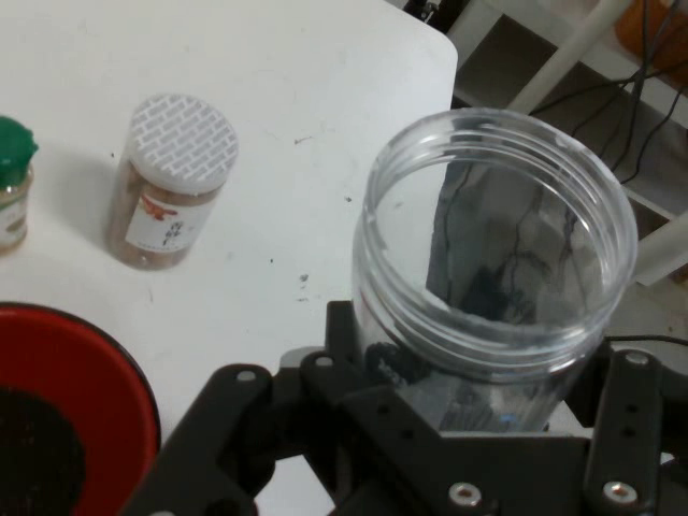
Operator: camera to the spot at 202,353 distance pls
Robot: Around 17.8 inches.
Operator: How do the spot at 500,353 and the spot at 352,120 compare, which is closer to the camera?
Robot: Going with the spot at 500,353.
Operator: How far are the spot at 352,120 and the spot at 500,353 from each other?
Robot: Close to 19.8 inches.
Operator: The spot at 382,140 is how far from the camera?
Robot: I'd estimate 24.9 inches.
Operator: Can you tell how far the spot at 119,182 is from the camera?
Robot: Around 16.1 inches.
